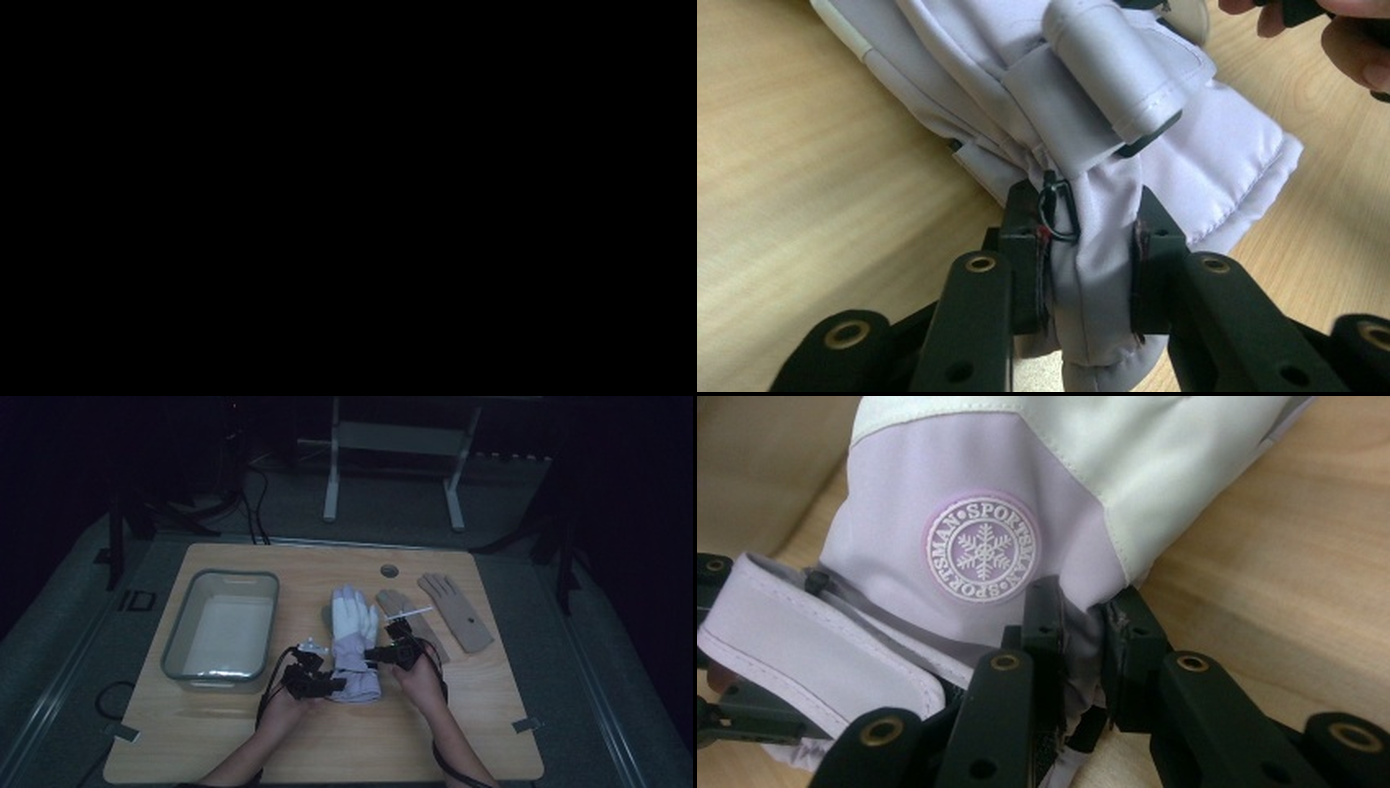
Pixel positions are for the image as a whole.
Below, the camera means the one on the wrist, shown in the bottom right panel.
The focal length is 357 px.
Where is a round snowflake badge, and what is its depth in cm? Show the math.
Position in the image: (981, 548)
Edges: (926, 549), (1035, 549)
Size in pixels = 1035 − 926 = 109 px
Actual size ≈ 2.6 cm
Depth = focal length × actual size / size in pixels = 357 × 2.6 / 109 = 8.5 cm
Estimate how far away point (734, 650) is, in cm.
8.8
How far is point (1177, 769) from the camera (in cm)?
6.8
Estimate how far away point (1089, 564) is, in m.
0.086
